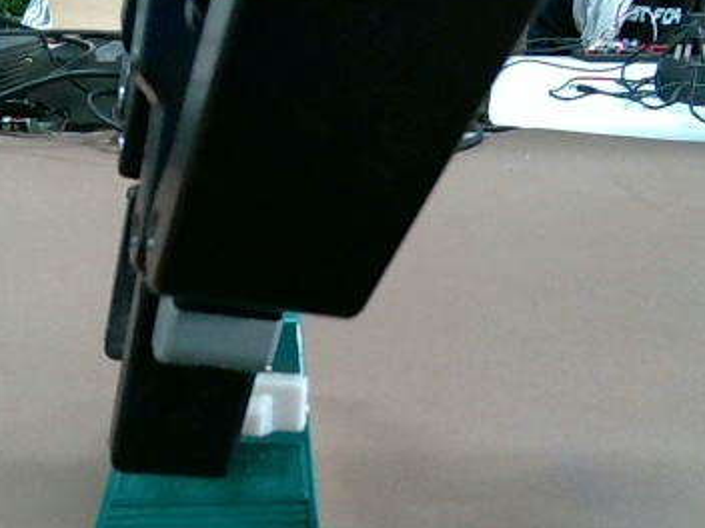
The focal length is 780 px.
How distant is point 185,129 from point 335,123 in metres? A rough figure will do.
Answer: 0.02
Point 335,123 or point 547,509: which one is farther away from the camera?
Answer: point 547,509
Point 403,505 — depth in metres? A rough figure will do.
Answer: 0.20
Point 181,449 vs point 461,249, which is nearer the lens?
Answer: point 181,449
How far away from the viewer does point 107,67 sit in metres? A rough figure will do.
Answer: 0.62
